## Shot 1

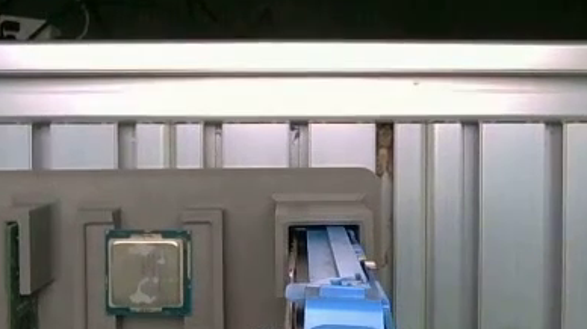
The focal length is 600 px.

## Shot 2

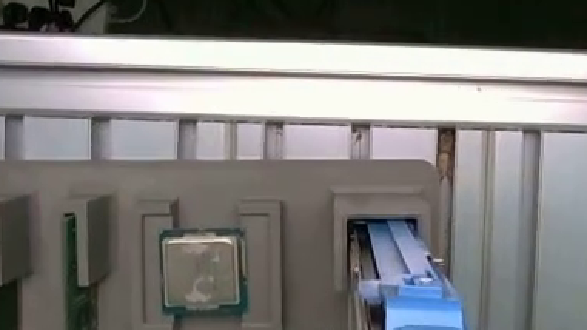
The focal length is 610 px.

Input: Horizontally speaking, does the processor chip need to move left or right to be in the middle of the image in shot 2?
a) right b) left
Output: a) right
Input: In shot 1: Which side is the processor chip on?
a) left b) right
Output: a) left
